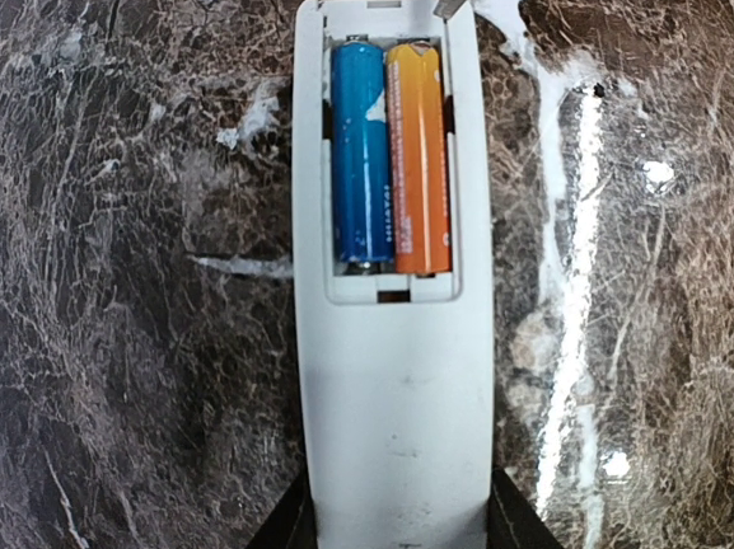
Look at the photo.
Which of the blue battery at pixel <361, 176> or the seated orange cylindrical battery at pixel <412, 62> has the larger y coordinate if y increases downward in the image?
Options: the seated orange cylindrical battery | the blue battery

the blue battery

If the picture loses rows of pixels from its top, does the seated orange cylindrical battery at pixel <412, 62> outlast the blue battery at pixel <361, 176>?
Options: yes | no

no

